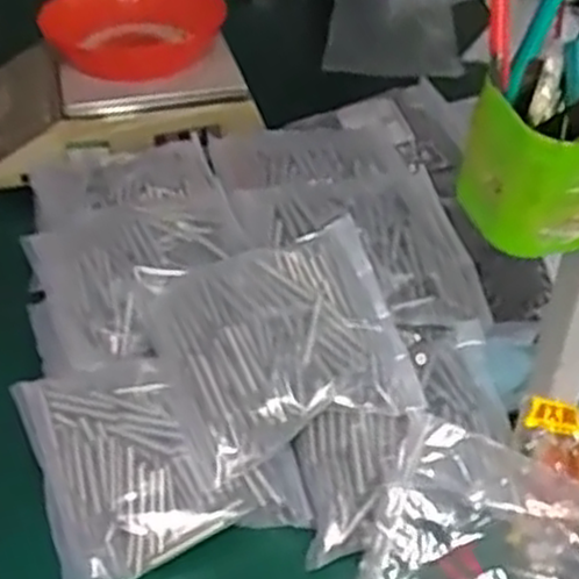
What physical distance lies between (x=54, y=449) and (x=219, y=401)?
133 millimetres

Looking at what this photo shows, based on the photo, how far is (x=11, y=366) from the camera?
2.607 feet

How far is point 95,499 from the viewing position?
2.049ft

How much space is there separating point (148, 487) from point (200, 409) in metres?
0.073

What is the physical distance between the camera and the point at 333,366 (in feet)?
2.121

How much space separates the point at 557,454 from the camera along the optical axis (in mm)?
640

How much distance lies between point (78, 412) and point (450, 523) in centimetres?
29.4

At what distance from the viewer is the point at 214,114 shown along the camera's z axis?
1.008 metres

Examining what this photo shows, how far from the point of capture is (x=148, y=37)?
998mm

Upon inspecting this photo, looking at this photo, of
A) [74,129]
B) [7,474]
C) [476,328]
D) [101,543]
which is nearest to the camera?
[101,543]

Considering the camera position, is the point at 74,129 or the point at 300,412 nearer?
the point at 300,412

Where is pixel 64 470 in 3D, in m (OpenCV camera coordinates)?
(-0.171, 0.138, 0.646)

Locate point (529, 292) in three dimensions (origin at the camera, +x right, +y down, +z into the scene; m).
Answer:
(0.223, 0.003, 0.806)

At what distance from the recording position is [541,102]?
51.1 centimetres

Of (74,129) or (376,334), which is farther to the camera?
(74,129)

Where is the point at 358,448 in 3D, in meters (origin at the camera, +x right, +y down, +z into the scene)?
(0.053, 0.121, 0.655)

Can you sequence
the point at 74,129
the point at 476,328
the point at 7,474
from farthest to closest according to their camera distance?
the point at 74,129, the point at 476,328, the point at 7,474

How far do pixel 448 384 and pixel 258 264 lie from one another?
7.09 inches

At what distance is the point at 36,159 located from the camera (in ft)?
3.421

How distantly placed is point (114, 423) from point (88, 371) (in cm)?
5.4

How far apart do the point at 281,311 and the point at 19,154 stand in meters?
0.554

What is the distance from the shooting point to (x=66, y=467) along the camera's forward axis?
0.646m
